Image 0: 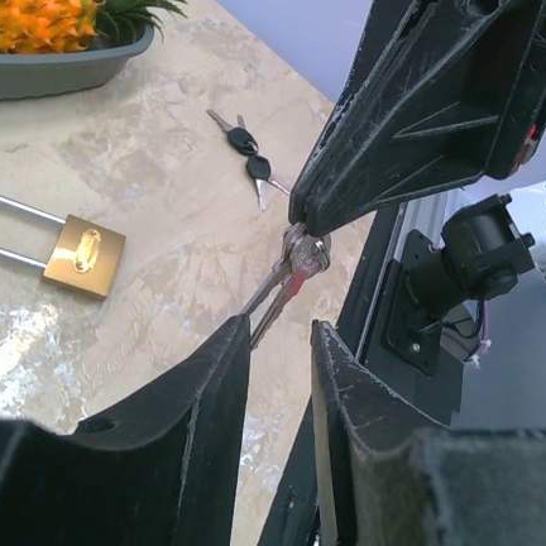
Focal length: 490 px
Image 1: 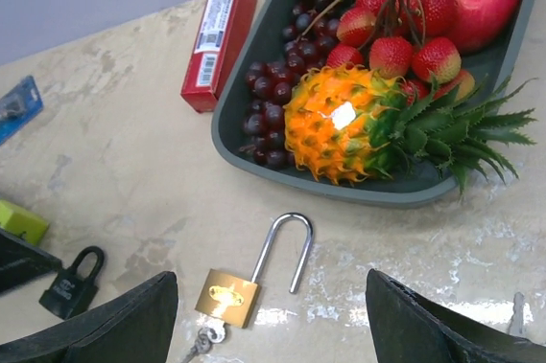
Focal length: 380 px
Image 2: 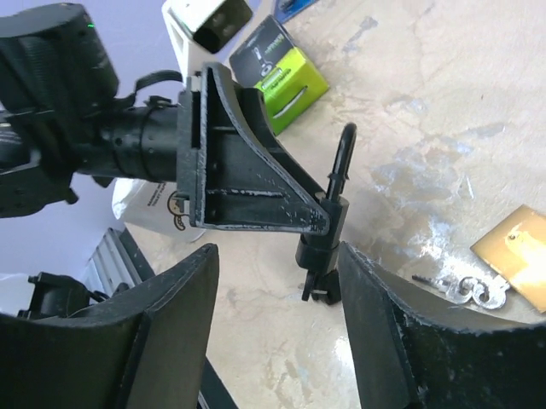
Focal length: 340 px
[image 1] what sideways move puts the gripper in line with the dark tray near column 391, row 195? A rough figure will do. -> Right: 9 centimeters
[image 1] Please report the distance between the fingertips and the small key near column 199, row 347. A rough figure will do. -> ~26 centimeters
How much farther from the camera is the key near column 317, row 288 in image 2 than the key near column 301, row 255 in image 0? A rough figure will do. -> 10 centimeters
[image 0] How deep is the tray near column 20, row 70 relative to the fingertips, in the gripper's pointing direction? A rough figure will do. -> ~26 centimeters
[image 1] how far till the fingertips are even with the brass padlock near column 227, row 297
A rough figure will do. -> ~11 centimeters
